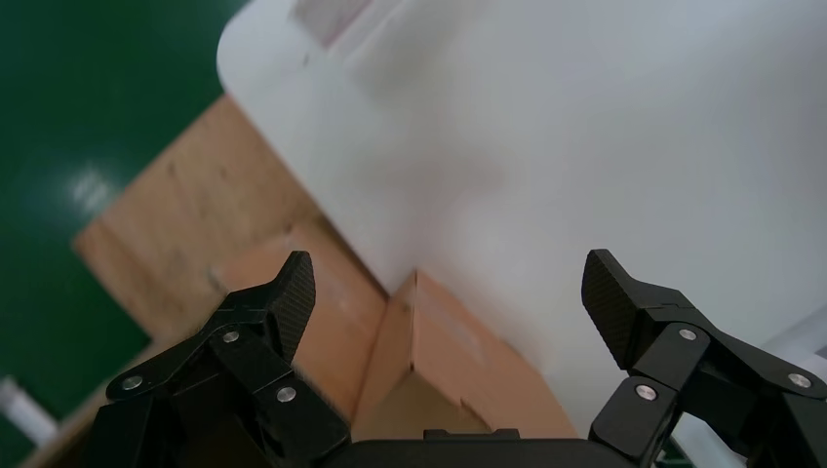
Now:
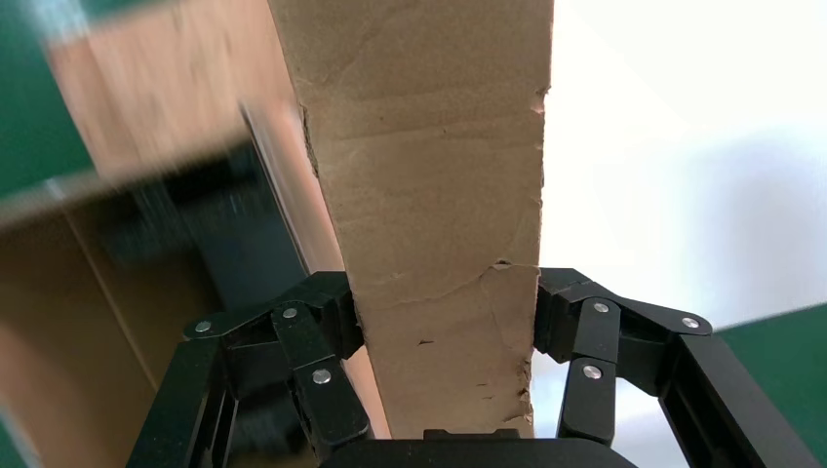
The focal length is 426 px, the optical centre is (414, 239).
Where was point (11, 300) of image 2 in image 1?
out of view
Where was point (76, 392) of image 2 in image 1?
out of view
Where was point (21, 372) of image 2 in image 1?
out of view
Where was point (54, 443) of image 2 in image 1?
out of view
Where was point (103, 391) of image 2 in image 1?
out of view
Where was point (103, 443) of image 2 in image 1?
out of view
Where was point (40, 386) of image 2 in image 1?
out of view
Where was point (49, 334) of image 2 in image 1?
out of view
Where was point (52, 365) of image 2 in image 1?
out of view
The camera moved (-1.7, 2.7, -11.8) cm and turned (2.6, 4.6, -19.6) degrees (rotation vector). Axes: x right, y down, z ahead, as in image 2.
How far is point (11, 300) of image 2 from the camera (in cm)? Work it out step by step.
Match in image 1: out of view, so can't triangulate
Depth ≈ 41.3 cm
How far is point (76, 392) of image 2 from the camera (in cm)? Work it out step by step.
Match in image 1: out of view, so can't triangulate
Depth ≈ 44.1 cm
